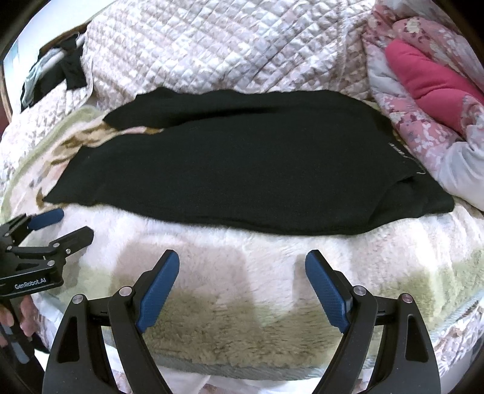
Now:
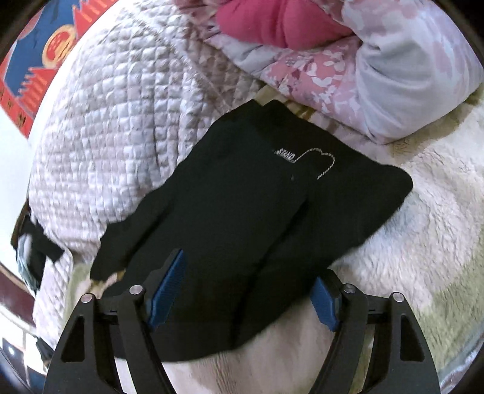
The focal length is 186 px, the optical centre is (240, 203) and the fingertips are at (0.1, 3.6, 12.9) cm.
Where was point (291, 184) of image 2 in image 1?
[405, 163]
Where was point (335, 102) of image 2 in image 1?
[428, 151]
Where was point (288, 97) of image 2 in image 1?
[394, 123]
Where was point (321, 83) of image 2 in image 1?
[427, 136]
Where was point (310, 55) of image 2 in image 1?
[427, 117]
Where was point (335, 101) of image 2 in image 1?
[429, 150]
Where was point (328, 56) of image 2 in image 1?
[439, 128]
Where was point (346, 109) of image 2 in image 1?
[432, 159]
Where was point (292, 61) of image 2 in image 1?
[412, 109]
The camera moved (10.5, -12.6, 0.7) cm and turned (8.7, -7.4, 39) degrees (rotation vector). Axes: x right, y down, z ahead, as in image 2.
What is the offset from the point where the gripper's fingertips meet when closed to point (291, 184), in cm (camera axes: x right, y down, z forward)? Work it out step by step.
Same point in image 1: (405, 163)
Lens distortion: too large to triangulate
Depth by eye: about 13.6 cm
Right of the camera = (x - centre x) * depth / focal length = (291 - 240) * 13.6 / 186 = 3.7 cm
Down from the camera = (y - centre y) * depth / focal length = (184 - 203) * 13.6 / 186 = -1.4 cm
From the fingertips = (right, down, depth) - fingertips = (3.7, -1.4, 13.6) - (0.1, 3.6, 12.9) = (3.6, -5.0, 0.7) cm
Would closing now pinch that exact spot? no
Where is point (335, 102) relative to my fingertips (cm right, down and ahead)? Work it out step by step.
Same point in image 1: (428, 151)
Lens distortion: too large to triangulate
Depth by eye: about 14.6 cm
Right of the camera: about 9.2 cm
Down from the camera: about -9.8 cm
From the fingertips = (right, down, depth) - fingertips = (9.2, -9.8, 14.6) - (0.1, 3.6, 12.9) = (9.1, -13.4, 1.7) cm
Would closing now pinch that exact spot? no
